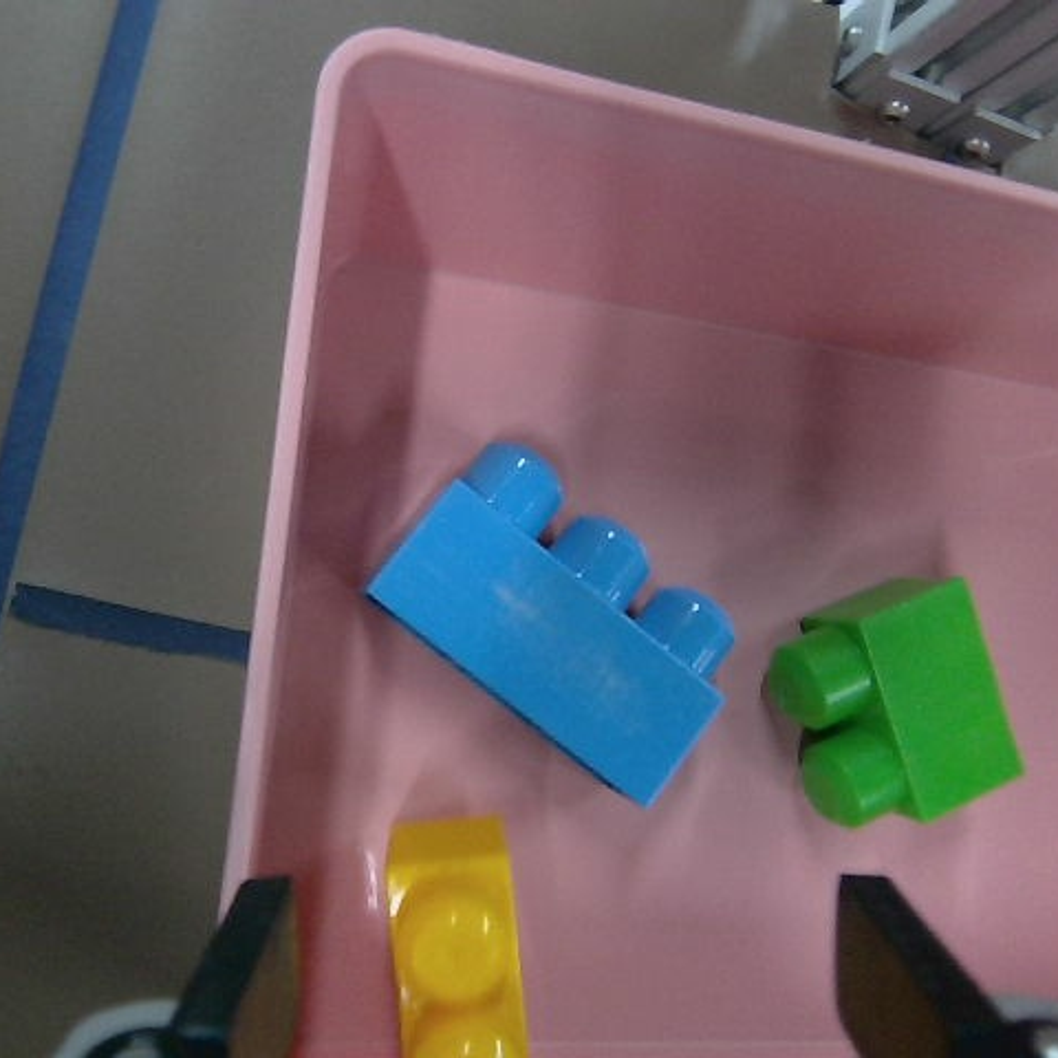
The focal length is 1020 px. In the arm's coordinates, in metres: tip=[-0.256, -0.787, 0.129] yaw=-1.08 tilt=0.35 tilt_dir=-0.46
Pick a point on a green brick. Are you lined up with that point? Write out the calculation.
Green brick: at (891, 688)
Where the gripper would land: (408, 781)
Error right in the image ≈ 0.132 m
Error up in the image ≈ 0.022 m
Image right, in the arm's axes = (cos(yaw), sin(yaw)) = (cos(-1.08), sin(-1.08)) = (0.471, -0.882)
Image up, in the arm's axes = (-sin(yaw), cos(yaw)) = (0.882, 0.471)
Move = error right × image right + error up × image up = 0.132 × (0.471, -0.882) + 0.022 × (0.882, 0.471) = (0.082, -0.106) m
Target = tip + move = (-0.256, -0.787) + (0.082, -0.106) = (-0.174, -0.893) m
Length of the move = √(0.082² + (-0.106)²) = 0.134 m
Lined up (within 0.02 m)? 0.134 ≥ 0.02, so no
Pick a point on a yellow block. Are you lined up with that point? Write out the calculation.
Yellow block: at (450, 865)
Where the gripper would land: (408, 781)
Error right in the image ≈ 0.003 m
Error up in the image ≈ -0.015 m
Image right, in the arm's axes = (cos(yaw), sin(yaw)) = (cos(-1.08), sin(-1.08)) = (0.471, -0.882)
Image up, in the arm's axes = (-sin(yaw), cos(yaw)) = (0.882, 0.471)
Move = error right × image right + error up × image up = 0.003 × (0.471, -0.882) + (-0.015) × (0.882, 0.471) = (-0.012, -0.010) m
Target = tip + move = (-0.256, -0.787) + (-0.012, -0.010) = (-0.268, -0.797) m
Length of the move = √((-0.012)² + (-0.010)²) = 0.016 m
Lined up (within 0.02 m)? 0.016 < 0.02, so yes
